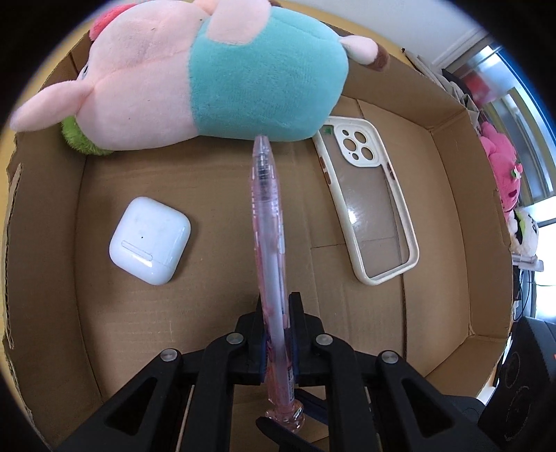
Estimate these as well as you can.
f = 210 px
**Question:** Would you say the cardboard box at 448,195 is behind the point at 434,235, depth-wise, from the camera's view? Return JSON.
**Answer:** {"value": true}

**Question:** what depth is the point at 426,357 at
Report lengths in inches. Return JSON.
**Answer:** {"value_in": 7}

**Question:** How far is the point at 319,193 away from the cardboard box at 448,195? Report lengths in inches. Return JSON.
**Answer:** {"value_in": 9}

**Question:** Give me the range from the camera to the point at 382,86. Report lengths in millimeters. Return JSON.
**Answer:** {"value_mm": 174}

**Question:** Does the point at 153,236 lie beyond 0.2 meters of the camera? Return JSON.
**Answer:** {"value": false}

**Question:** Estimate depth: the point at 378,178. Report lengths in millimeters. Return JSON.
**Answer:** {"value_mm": 182}

